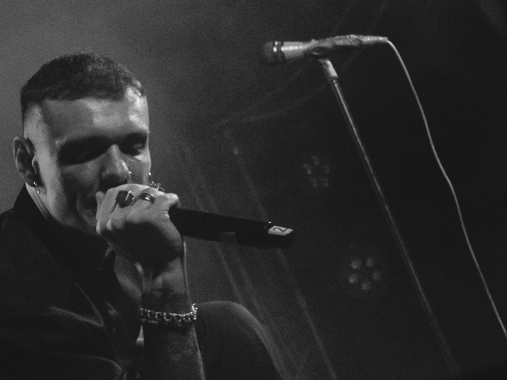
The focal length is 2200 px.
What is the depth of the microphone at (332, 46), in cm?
410.0
